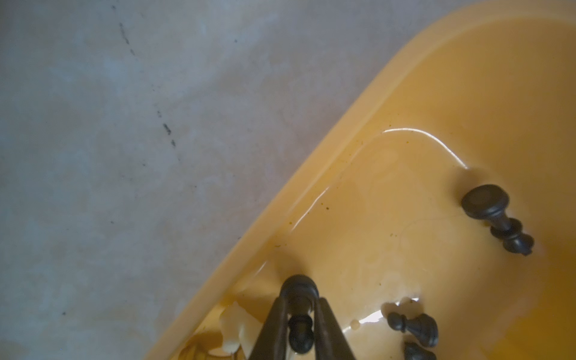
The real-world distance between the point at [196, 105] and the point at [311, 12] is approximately 0.080 m.
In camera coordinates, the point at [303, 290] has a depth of 0.103 m.
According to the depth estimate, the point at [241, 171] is 0.115 m from the camera.
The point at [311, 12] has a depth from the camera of 0.111 m.
